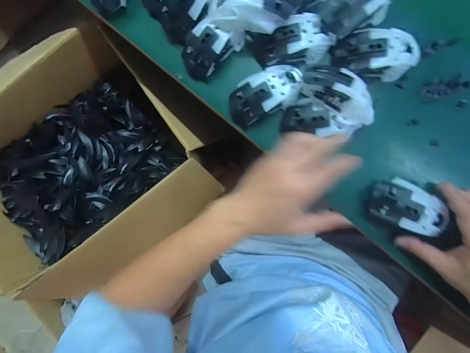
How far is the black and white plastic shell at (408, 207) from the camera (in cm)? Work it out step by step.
Opposite edges: (370, 191), (448, 225)
True size ~ 12.1 cm
Size in pixels = sqrt((448 - 370)**2 + (225 - 191)**2) = 85 px
Focal length ~ 230 px
Distance = focal length * true size / size in pixels = 230 * 12.1 / 85 = 32.7 cm
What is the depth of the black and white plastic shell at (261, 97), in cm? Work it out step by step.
Opposite edges: (229, 113), (302, 72)
True size ~ 12.7 cm
Size in pixels = sqrt((302 - 229)**2 + (113 - 72)**2) = 84 px
Distance = focal length * true size / size in pixels = 230 * 12.7 / 84 = 34.8 cm
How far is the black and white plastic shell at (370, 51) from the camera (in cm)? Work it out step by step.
Opposite edges: (329, 53), (421, 53)
True size ~ 13.2 cm
Size in pixels = 421 - 329 = 92 px
Distance = focal length * true size / size in pixels = 230 * 13.2 / 92 = 33.0 cm
